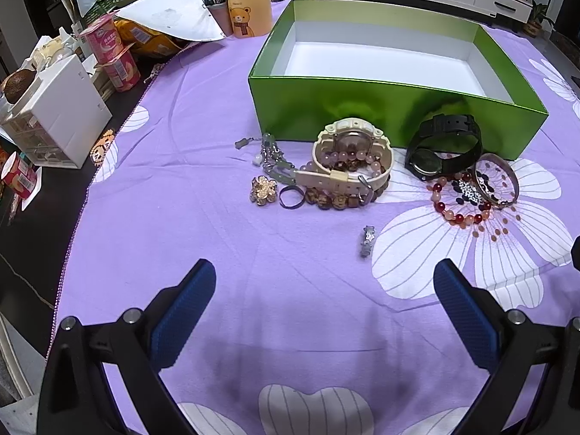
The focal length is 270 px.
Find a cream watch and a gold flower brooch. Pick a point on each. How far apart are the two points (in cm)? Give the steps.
Cream watch: at (352, 157), depth ~ 22.3 cm
Gold flower brooch: at (263, 190), depth ~ 20.6 cm
Offset across the image ~ 7.6 cm
Depth offset = 22.3 - 20.6 = 1.7 cm
Total distance = sqrt(offset across the image**2 + depth offset**2) = sqrt(7.6**2 + 1.7**2) = 7.8 cm
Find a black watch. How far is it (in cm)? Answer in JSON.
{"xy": [444, 149], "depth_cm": 23.8}
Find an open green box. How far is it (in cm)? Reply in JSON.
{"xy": [392, 106], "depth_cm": 20.1}
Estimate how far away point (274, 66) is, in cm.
25.5
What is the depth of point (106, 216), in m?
0.200
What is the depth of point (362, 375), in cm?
14.2
